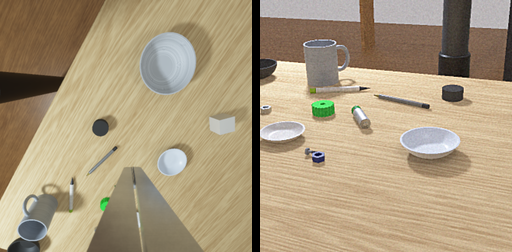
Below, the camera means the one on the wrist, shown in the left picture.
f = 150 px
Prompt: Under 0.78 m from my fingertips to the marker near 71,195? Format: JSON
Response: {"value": true}

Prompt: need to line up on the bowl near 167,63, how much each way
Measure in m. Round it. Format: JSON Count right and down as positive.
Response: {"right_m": 0.12, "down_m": -0.13}

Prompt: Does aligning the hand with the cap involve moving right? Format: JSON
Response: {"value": false}

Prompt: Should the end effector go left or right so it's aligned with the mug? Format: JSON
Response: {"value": "left"}

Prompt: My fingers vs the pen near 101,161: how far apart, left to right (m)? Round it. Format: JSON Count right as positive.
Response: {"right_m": -0.07}

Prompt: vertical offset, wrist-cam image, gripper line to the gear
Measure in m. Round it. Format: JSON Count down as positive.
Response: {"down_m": 0.31}

